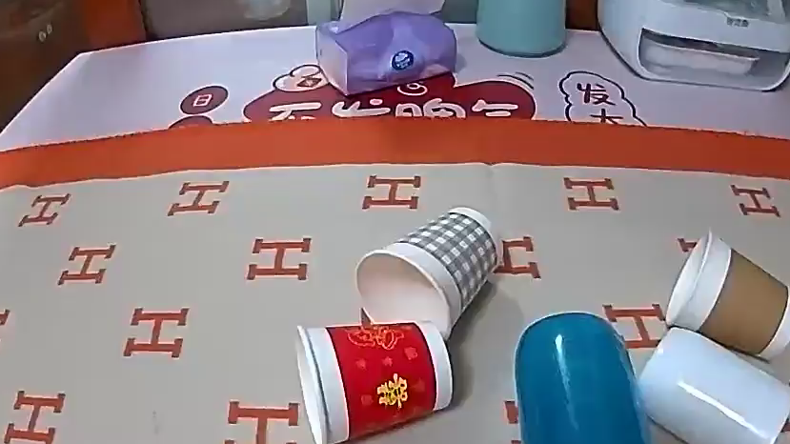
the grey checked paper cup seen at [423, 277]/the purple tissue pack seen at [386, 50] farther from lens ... purple tissue pack
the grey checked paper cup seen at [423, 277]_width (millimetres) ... 61
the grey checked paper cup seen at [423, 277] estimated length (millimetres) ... 99
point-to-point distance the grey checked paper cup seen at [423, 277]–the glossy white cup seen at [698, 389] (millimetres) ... 176
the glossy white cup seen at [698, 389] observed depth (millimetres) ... 316
